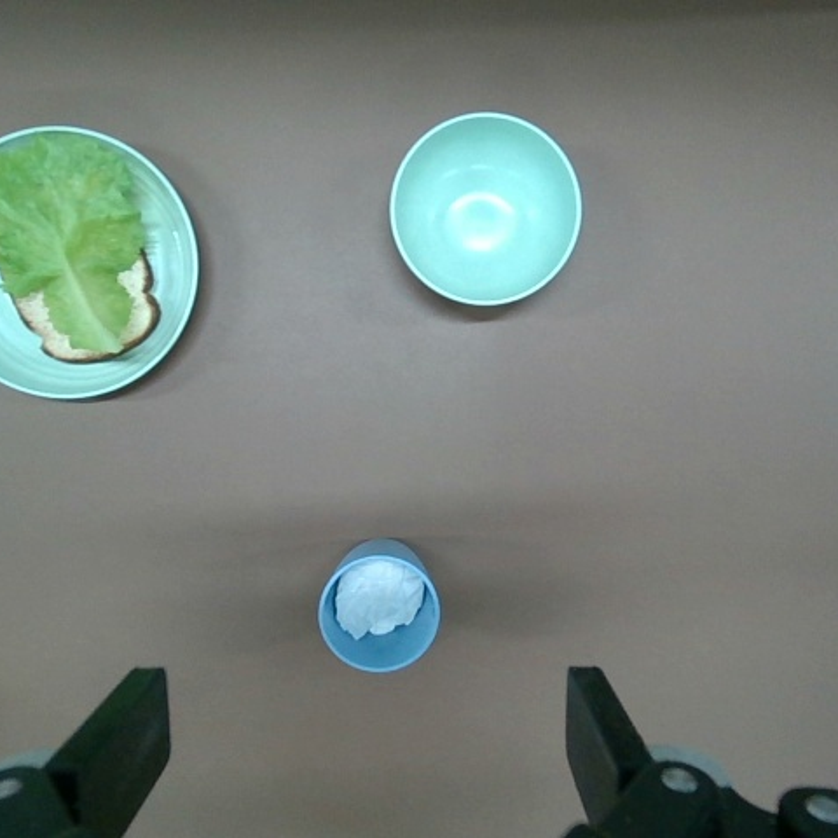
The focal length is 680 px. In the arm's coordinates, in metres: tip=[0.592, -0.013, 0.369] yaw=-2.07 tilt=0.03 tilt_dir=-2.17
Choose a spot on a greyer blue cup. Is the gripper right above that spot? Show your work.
Greyer blue cup: at (384, 653)
Going straight down, the gripper lands at: (388, 462)
Offset right in the image: about -0.004 m
Offset up in the image: about -0.125 m
Image right, in the arm's axes = (cos(yaw), sin(yaw)) = (cos(-2.07), sin(-2.07)) = (-0.479, -0.878)
Image up, in the arm's axes = (-sin(yaw), cos(yaw)) = (0.878, -0.479)
Move = offset right * image right + offset up * image up = -0.004 * (-0.479, -0.878) + (-0.125) * (0.878, -0.479) = (-0.108, 0.063) m
New position = tip + move = (0.592, -0.013) + (-0.108, 0.063) = (0.484, 0.050) m
Distance to move = sqrt((-0.108)^2 + 0.063^2) = 0.125 m
Lined up (within 0.02 m)? 0.125 >= 0.02, so no
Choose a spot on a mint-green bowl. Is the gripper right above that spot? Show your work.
Mint-green bowl: at (486, 192)
Going straight down, the gripper lands at: (388, 462)
Offset right in the image: about 0.079 m
Offset up in the image: about 0.206 m
Image right, in the arm's axes = (cos(yaw), sin(yaw)) = (cos(-2.07), sin(-2.07)) = (-0.479, -0.878)
Image up, in the arm's axes = (-sin(yaw), cos(yaw)) = (0.878, -0.479)
Move = offset right * image right + offset up * image up = 0.079 * (-0.479, -0.878) + 0.206 * (0.878, -0.479) = (0.143, -0.168) m
New position = tip + move = (0.592, -0.013) + (0.143, -0.168) = (0.735, -0.181) m
Distance to move = sqrt(0.143^2 + (-0.168)^2) = 0.221 m
Lined up (within 0.02 m)? 0.221 >= 0.02, so no
